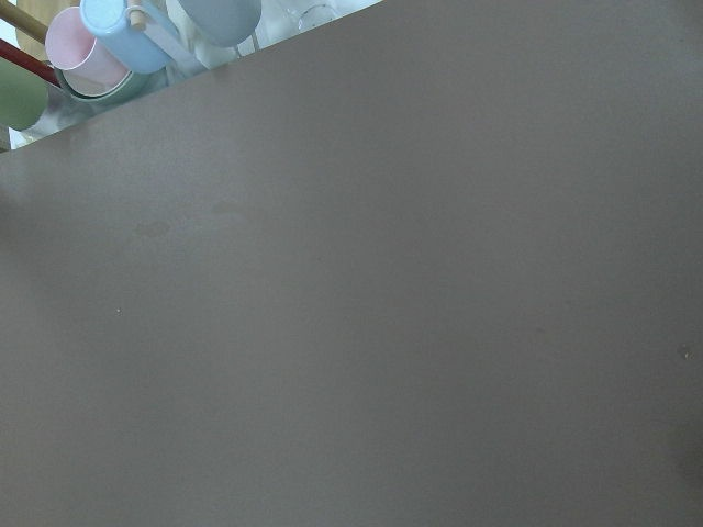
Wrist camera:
Find out if point column 689, row 438 is farther than 700mm from the camera
no

How much deeper does point column 259, row 493 sit in the image than point column 650, row 490?
80mm

Estimate the distance between the camera and point column 309, row 67.
503mm

camera to point column 361, row 463 distance pls
454mm

Point column 259, row 493 is how far from point column 309, row 67?
411mm

Range to point column 287, row 138?
502mm

